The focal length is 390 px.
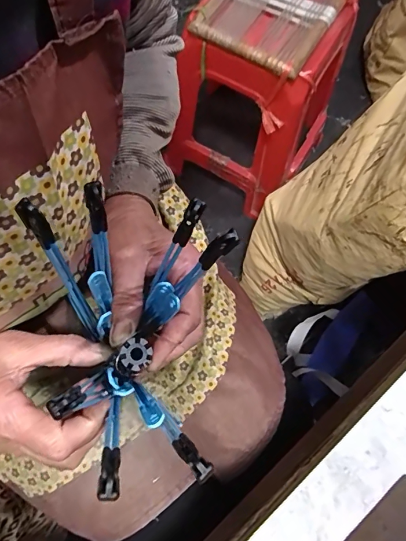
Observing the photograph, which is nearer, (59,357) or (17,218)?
(17,218)

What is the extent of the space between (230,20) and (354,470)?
0.81 m

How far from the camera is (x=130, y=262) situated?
0.27 metres

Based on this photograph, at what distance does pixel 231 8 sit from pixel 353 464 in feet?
2.73

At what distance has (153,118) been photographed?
0.35m

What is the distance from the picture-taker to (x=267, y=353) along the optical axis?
1.486 feet

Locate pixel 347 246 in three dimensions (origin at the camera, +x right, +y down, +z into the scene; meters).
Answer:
(0.200, -0.035, 0.551)

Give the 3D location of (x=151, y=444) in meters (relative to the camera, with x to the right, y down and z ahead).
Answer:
(-0.054, 0.179, 0.408)

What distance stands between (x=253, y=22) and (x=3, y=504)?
951 millimetres

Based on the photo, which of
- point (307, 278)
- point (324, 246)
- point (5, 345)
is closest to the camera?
point (5, 345)

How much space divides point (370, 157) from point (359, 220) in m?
0.12

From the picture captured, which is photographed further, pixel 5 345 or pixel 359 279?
pixel 359 279

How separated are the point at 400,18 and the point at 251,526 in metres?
1.36

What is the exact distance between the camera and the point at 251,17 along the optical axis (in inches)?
30.02

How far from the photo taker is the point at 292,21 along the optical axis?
756mm

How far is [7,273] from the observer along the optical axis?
0.22 m

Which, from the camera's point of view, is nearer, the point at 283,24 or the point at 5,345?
the point at 5,345

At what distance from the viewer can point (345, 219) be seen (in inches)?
20.43

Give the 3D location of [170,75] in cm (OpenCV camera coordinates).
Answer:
(-3.1, -18.5, 36.0)

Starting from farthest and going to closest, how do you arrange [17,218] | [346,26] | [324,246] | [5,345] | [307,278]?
1. [346,26]
2. [307,278]
3. [324,246]
4. [5,345]
5. [17,218]

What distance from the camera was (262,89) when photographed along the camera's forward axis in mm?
779

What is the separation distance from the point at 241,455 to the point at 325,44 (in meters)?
0.75

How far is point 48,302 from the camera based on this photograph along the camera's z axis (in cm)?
27.9
